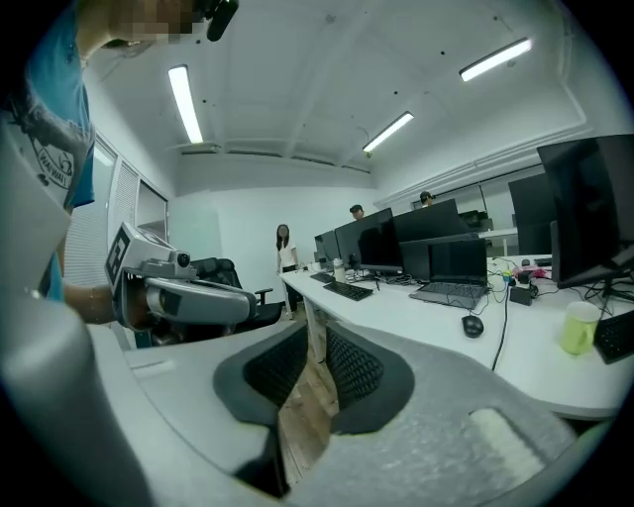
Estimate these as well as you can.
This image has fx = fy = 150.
**Along the camera's viewing axis, how much farther is the spot at pixel (342, 201) than the spot at pixel (368, 281)?**
2606 mm

**Give me the depth of the spot at pixel (215, 310).**
102 mm

**Identify whichever of the spot at pixel (455, 246) and the spot at pixel (321, 178) lies farther from the camera.**
the spot at pixel (321, 178)

